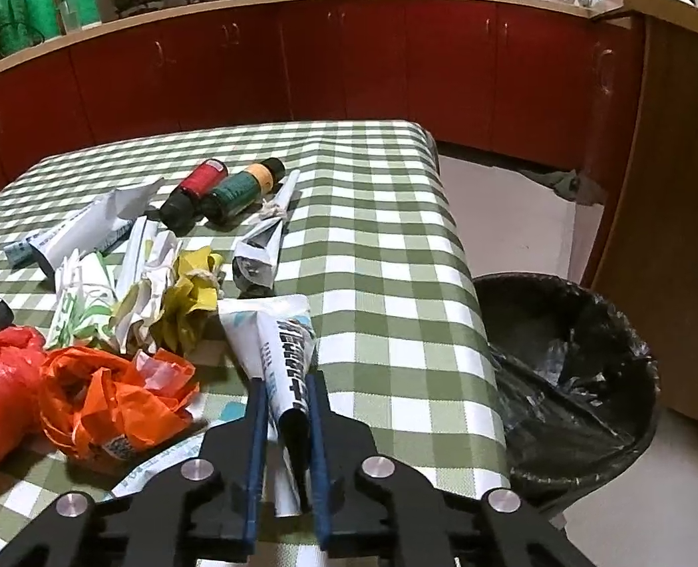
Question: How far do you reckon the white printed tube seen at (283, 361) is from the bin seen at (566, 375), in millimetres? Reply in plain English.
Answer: It comes to 348 mm.

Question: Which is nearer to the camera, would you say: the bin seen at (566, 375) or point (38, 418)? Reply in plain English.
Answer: Pretty sure it's point (38, 418).

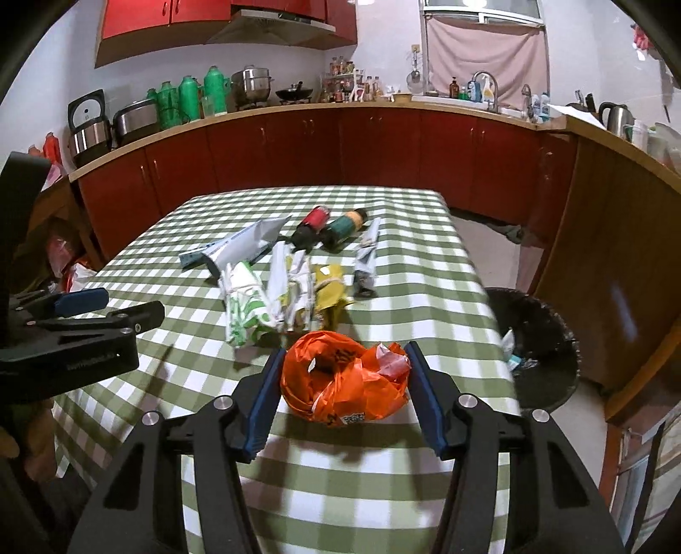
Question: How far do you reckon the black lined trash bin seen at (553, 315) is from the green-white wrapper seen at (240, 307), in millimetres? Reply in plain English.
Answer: It comes to 425 mm.

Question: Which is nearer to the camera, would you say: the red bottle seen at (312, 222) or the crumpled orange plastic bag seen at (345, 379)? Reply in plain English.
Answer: Pretty sure it's the crumpled orange plastic bag.

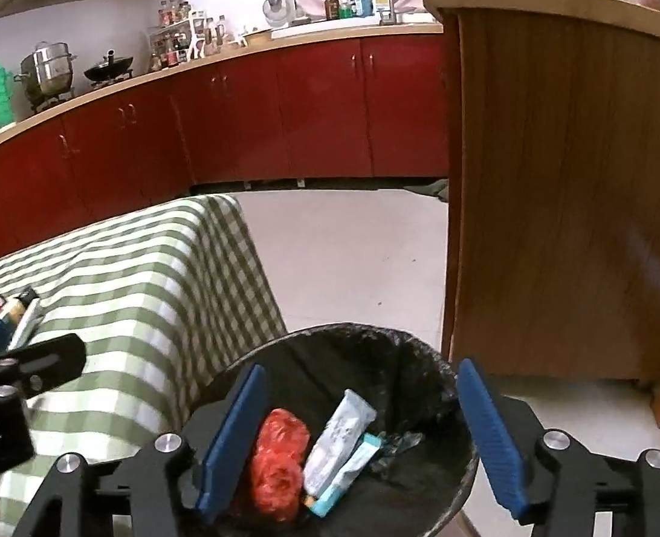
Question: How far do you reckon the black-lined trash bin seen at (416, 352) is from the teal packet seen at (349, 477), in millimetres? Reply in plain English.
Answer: It comes to 124 mm.

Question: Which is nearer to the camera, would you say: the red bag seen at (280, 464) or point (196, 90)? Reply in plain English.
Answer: Pretty sure it's the red bag seen at (280, 464).

